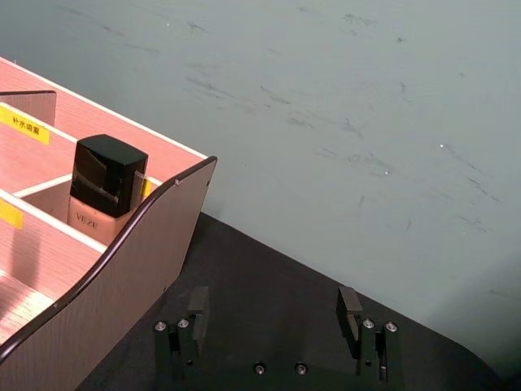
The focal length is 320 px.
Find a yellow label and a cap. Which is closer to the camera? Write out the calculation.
Yellow label: pixel (15, 120), depth ≈ 24.8 cm
Cap: pixel (109, 167), depth ≈ 19.3 cm
Comparison: 19.3 < 24.8
Closer: cap
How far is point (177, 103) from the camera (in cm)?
42.4
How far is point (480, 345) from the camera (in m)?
0.41
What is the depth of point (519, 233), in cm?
35.4
